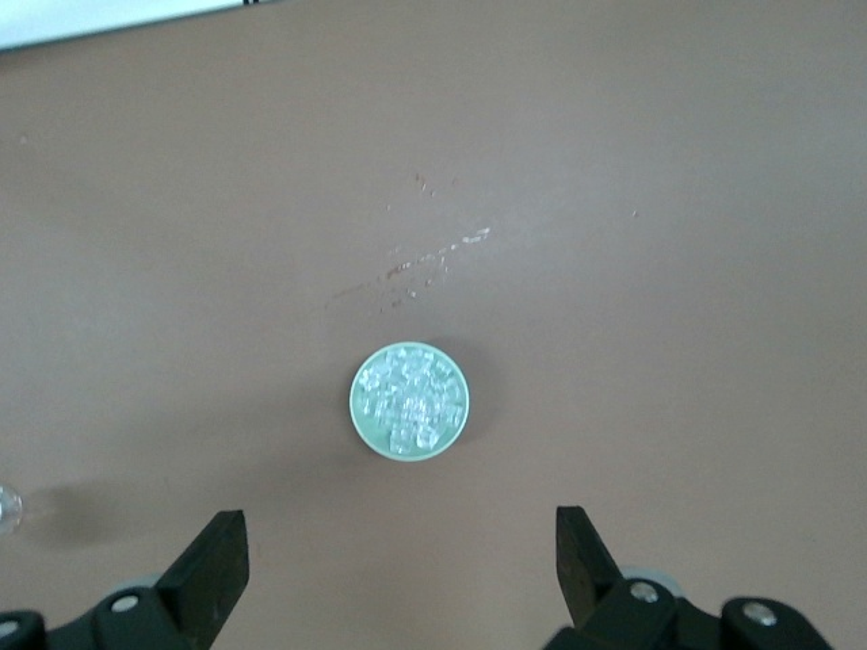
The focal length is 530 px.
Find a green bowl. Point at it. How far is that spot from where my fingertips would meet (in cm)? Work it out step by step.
Where the fingertips would meet: pixel (402, 517), depth ≈ 16.4 cm
Green bowl: pixel (411, 392), depth ≈ 61.0 cm
Ahead = object depth − fingertip depth = 61.0 − 16.4 = 44.6 cm
Right of the fingertips ≈ -1.9 cm
Down from the fingertips ≈ 1.6 cm
Distance = √(ahead² + right² + down²) = √(44.6² + (-1.9)² + 1.6²) = 44.7 cm
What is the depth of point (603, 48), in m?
0.616
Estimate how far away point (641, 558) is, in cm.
65.9
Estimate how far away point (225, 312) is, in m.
0.634
